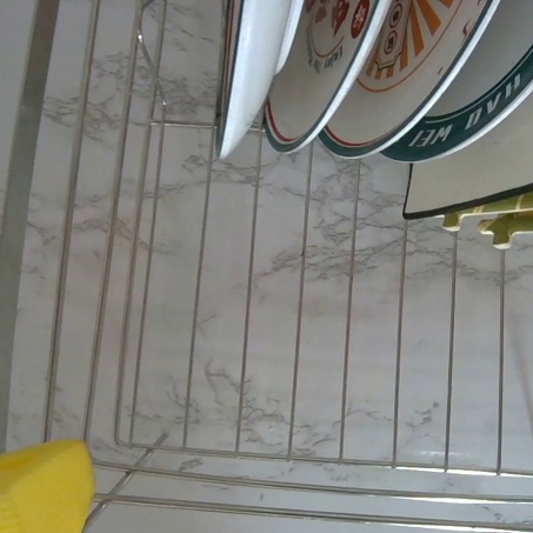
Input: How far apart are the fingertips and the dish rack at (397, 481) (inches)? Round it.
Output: 8
